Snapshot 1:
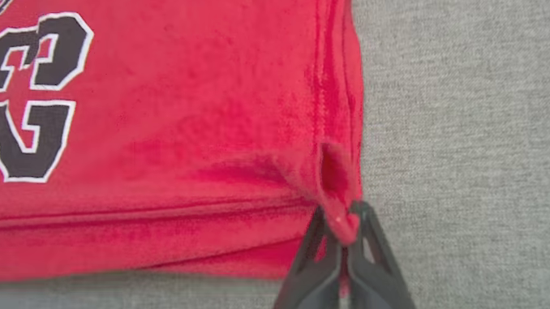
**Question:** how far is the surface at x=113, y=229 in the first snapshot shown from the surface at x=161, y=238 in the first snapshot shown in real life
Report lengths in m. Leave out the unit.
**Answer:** 0.025

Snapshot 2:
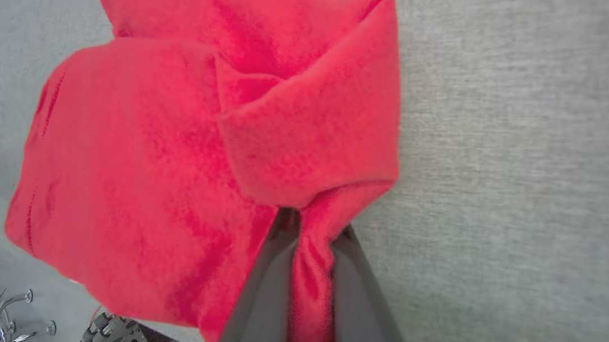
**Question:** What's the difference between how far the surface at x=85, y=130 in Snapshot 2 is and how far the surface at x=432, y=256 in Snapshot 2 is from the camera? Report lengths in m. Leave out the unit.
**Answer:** 0.037

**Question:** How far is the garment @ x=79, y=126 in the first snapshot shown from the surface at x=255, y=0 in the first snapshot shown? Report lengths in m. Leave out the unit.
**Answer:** 0.107

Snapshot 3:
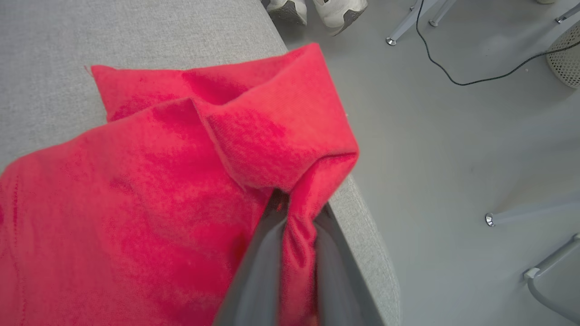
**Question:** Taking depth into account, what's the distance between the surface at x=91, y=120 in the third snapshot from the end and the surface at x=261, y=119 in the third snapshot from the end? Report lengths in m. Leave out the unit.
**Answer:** 0.091

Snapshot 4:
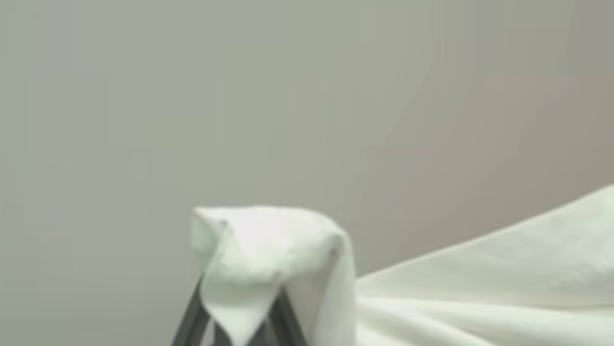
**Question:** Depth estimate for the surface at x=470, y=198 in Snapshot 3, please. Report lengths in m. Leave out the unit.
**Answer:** 0.705

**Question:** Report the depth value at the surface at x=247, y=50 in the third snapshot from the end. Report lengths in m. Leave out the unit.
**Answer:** 0.119

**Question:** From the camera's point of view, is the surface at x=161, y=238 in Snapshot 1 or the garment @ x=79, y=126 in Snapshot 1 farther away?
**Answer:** garment @ x=79, y=126 in Snapshot 1

